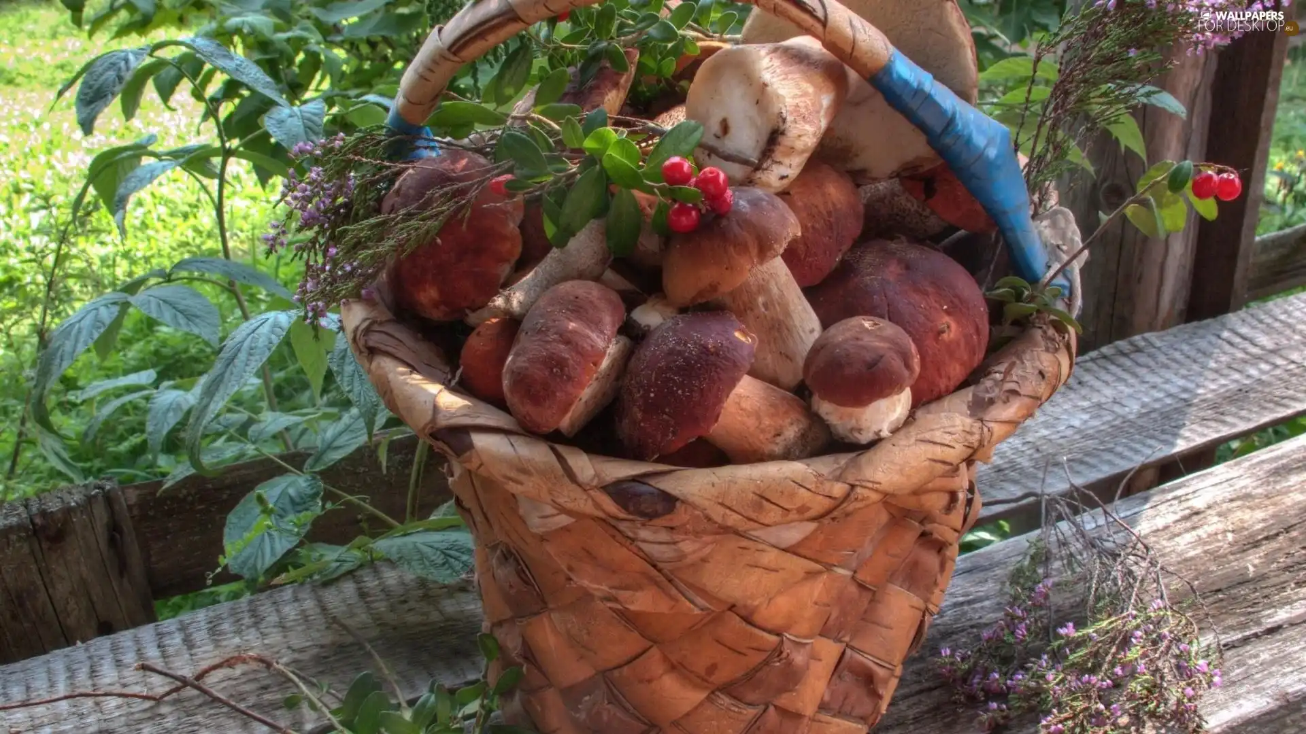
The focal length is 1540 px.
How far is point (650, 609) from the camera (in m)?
0.679
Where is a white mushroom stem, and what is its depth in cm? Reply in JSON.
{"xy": [766, 109], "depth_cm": 70.0}
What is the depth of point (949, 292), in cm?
72.1
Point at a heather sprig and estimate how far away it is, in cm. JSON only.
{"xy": [1088, 641], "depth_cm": 80.3}
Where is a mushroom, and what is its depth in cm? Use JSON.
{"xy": [708, 397], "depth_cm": 64.2}
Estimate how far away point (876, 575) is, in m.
0.726
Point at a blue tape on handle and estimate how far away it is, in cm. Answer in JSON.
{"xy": [969, 157], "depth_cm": 70.7}
